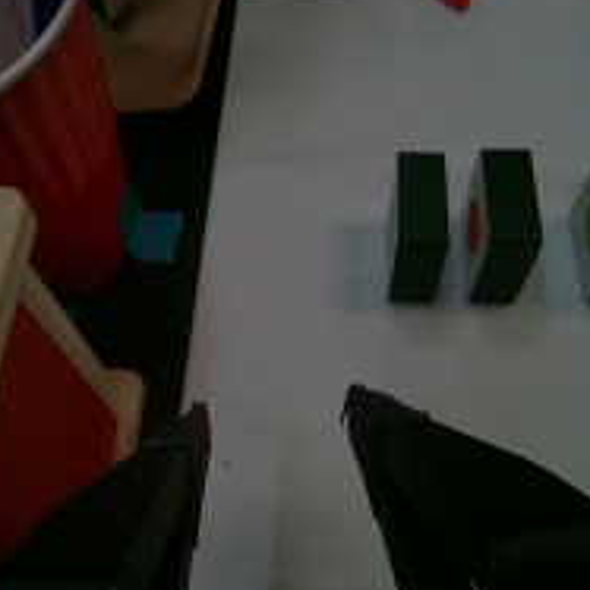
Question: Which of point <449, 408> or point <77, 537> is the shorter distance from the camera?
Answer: point <77, 537>

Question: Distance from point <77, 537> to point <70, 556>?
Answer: 0.5cm

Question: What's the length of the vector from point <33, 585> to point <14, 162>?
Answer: 13.1cm

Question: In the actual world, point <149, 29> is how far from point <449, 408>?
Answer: 24.6cm

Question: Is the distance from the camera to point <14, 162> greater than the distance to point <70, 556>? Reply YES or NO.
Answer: YES

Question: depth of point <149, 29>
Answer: 30.8cm

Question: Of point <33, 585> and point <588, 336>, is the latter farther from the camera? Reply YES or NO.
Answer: YES

